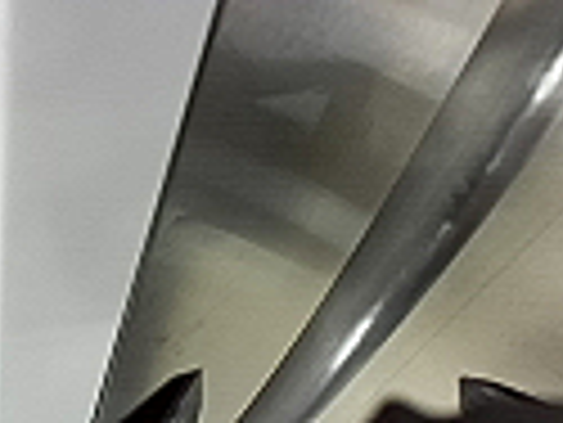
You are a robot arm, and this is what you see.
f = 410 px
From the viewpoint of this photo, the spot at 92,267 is 126 mm away.
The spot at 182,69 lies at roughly 98 mm from the camera.
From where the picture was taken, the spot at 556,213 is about 733 mm away.
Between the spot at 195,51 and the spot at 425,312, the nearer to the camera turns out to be the spot at 195,51.
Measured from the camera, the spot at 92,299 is 134 mm away.
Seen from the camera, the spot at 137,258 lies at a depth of 132 mm.
